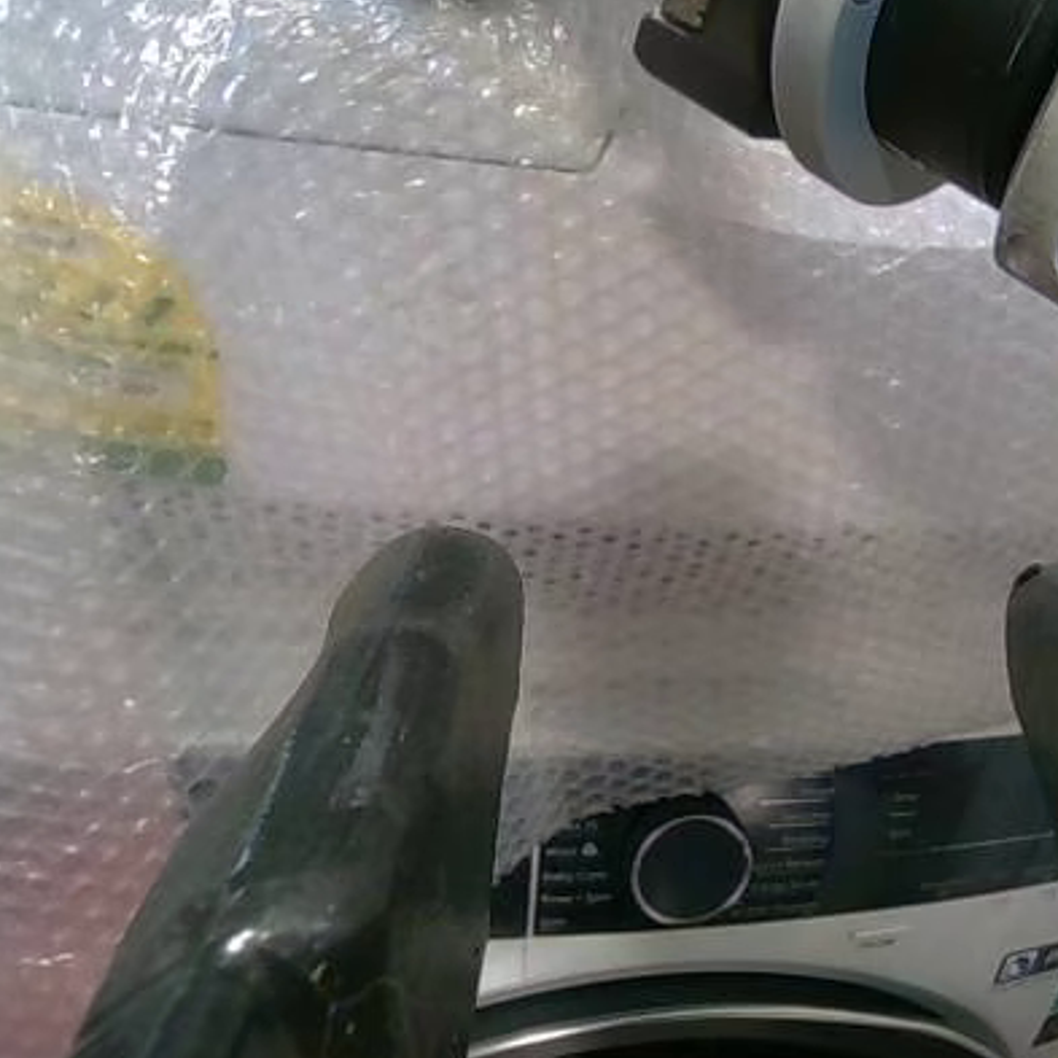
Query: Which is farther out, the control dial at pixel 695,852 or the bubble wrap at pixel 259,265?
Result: the control dial
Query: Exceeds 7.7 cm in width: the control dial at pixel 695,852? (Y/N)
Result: N
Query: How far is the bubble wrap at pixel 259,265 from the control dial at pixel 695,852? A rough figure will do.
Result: 28 cm
